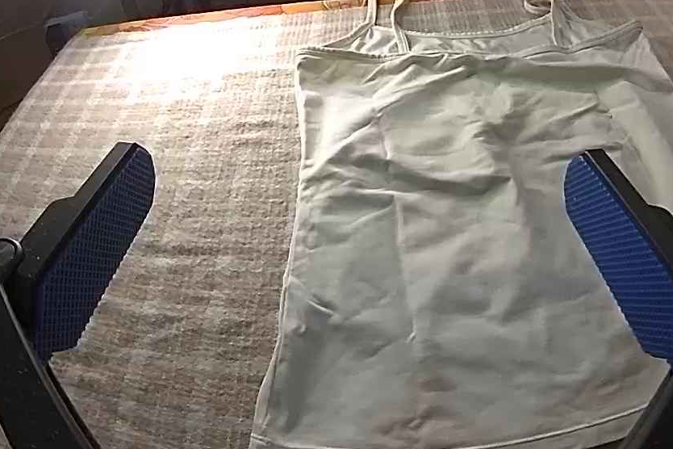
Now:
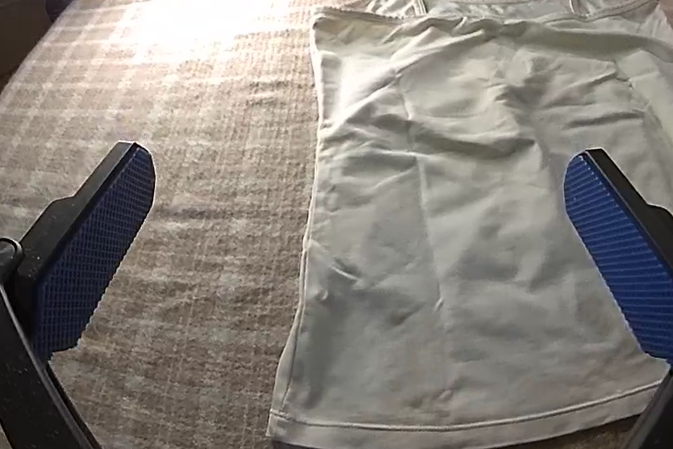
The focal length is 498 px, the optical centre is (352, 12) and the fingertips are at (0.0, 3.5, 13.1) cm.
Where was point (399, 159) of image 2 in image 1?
[377, 198]
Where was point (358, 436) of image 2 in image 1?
out of view
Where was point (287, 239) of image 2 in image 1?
[269, 275]
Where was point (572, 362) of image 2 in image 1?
[541, 392]
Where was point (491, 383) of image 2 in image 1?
[460, 412]
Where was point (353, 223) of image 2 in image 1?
[330, 260]
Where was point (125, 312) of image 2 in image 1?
[118, 341]
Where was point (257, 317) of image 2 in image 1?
[240, 348]
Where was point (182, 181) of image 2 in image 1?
[172, 219]
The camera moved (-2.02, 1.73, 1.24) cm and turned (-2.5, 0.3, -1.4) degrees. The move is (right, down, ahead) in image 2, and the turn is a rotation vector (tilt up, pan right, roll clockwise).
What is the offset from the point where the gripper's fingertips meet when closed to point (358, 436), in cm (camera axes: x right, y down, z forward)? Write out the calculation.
In image 1: out of view, so can't triangulate
Depth by eye: about 18.7 cm
Right of the camera: about 0.3 cm
Down from the camera: about 21.9 cm
From the fingertips = (right, down, depth) - fingertips = (0.3, 21.9, 18.7) - (0.0, 3.5, 13.1) = (0.3, 18.4, 5.6) cm
Would closing now pinch that exact spot? no
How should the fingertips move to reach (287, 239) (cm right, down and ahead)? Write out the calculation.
In image 1: (269, 275)
Lens distortion: too large to triangulate
Depth by eye: about 29.9 cm
Right of the camera: about -4.3 cm
Down from the camera: about 14.8 cm
From the fingertips = (right, down, depth) - fingertips = (-4.3, 14.8, 29.9) - (0.0, 3.5, 13.1) = (-4.3, 11.3, 16.8) cm
Would closing now pinch that exact spot? no
